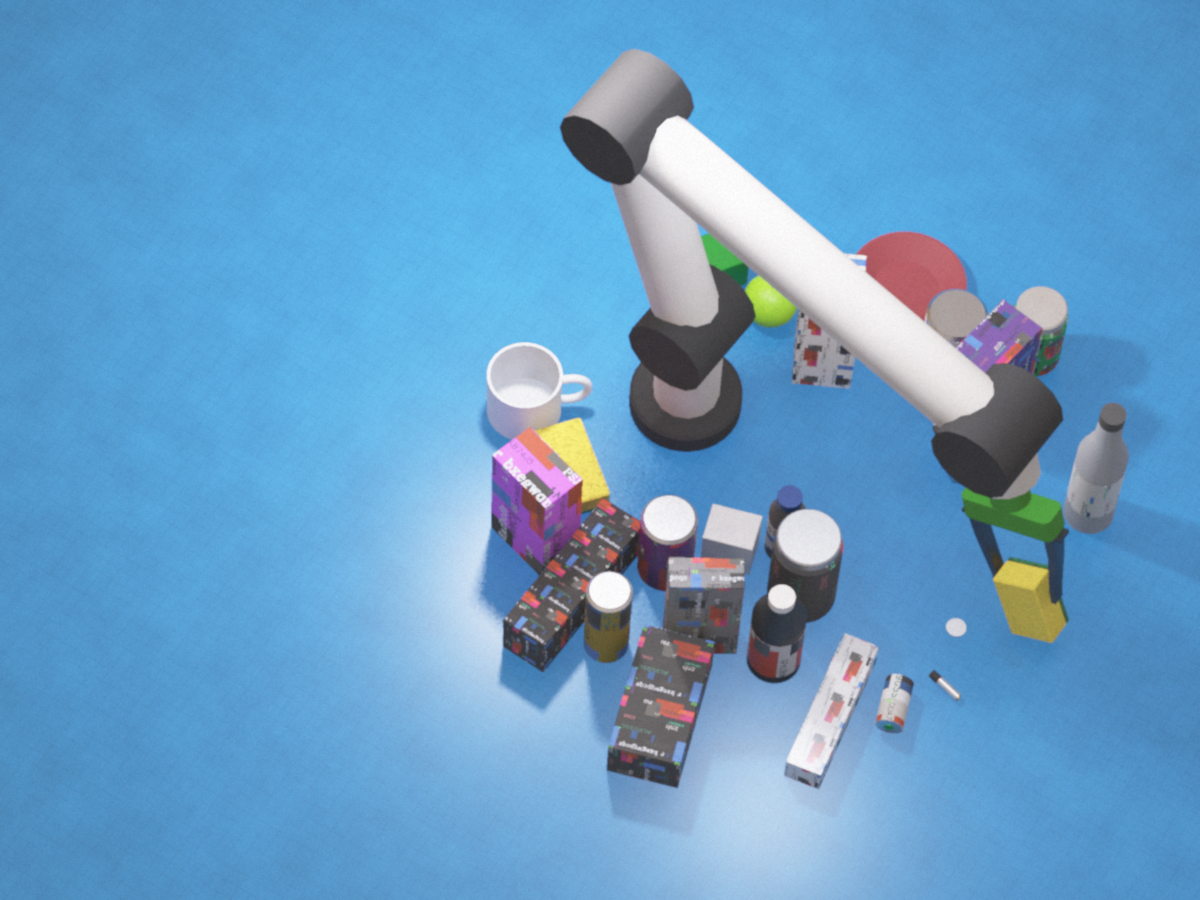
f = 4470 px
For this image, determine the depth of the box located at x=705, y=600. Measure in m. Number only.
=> 5.09
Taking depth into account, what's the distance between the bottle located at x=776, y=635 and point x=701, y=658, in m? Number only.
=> 0.10
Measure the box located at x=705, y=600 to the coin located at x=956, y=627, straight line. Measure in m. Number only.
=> 0.33
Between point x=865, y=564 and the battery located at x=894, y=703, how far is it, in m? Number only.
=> 0.20
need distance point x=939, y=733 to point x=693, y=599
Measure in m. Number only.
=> 0.33
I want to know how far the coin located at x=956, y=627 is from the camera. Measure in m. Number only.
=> 5.23
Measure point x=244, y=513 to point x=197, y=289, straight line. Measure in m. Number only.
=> 0.32
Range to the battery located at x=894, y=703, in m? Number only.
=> 5.14
